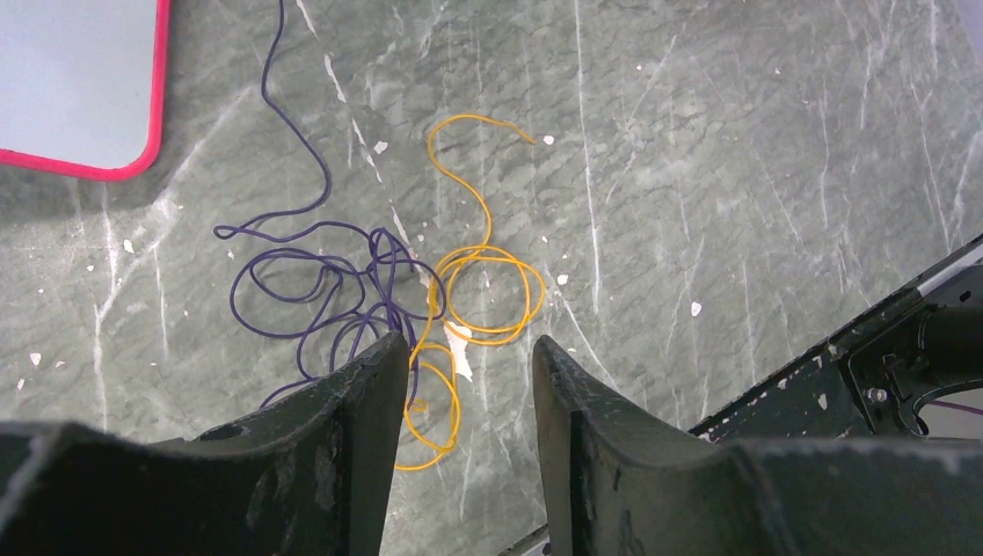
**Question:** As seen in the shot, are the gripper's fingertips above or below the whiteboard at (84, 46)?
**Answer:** below

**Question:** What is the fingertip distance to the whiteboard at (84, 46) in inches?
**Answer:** approx. 9.2 inches

